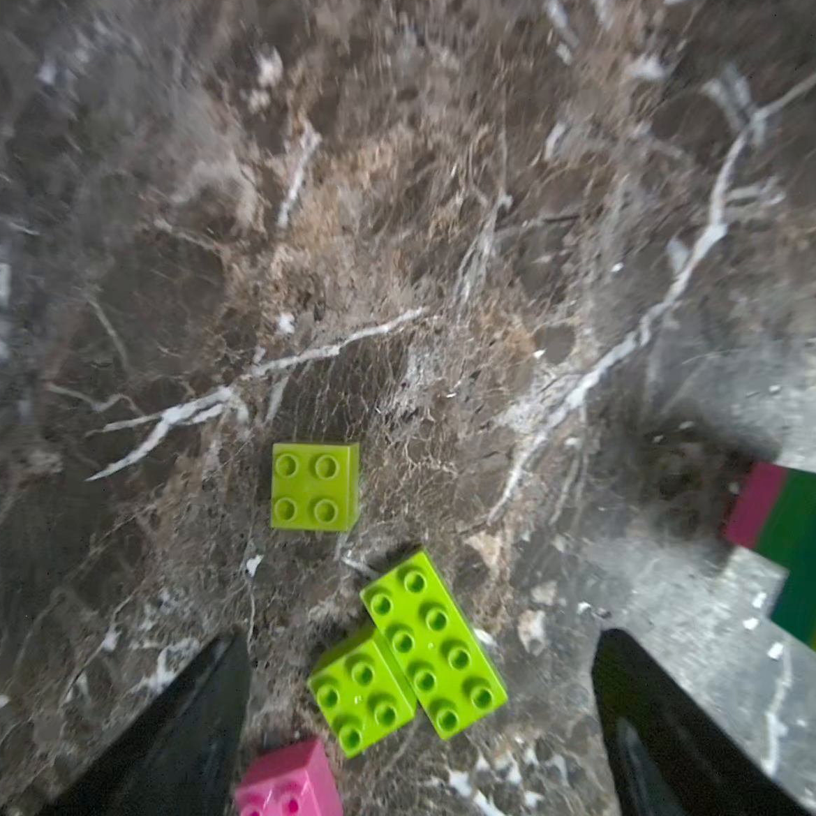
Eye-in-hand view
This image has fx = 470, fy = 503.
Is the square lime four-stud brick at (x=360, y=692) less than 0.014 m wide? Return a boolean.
False
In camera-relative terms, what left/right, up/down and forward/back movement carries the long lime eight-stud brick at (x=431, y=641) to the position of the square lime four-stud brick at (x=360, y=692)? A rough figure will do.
0.03 m left, 0.01 m down, 0.01 m back.
